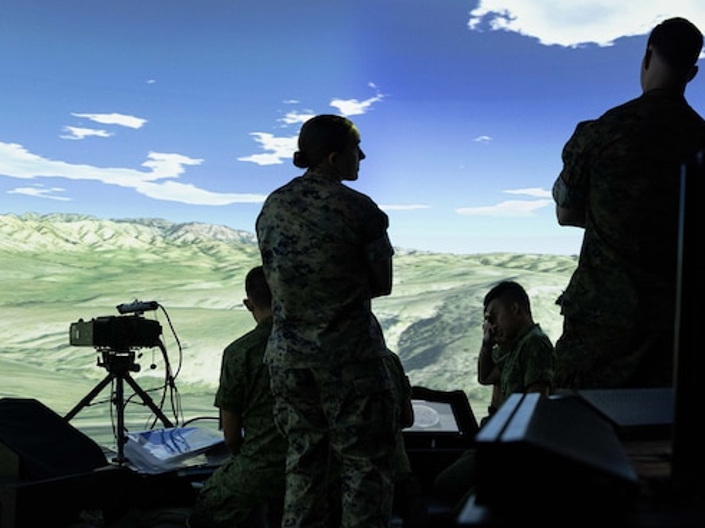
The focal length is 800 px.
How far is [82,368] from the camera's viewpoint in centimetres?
459

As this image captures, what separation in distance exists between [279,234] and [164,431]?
2.02 meters

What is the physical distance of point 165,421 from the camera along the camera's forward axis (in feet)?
16.0

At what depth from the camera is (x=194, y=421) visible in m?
4.79

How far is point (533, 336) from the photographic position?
3595 millimetres

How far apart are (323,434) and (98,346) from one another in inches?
75.3

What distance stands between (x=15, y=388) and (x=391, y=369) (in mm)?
3180

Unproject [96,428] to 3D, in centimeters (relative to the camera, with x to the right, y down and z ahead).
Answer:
(-133, 88, 460)

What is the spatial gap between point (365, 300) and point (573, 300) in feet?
2.92

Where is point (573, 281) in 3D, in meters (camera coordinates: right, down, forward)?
(0.60, 0.05, 2.11)

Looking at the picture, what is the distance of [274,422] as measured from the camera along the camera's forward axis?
347 centimetres

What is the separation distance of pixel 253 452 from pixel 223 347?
0.46m

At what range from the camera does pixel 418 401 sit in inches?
175

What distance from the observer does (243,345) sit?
11.7ft

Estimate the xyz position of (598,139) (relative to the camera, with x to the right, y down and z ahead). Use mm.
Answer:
(643, -326, 2026)

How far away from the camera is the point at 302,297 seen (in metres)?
2.75

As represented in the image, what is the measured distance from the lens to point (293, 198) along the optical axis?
2.74m
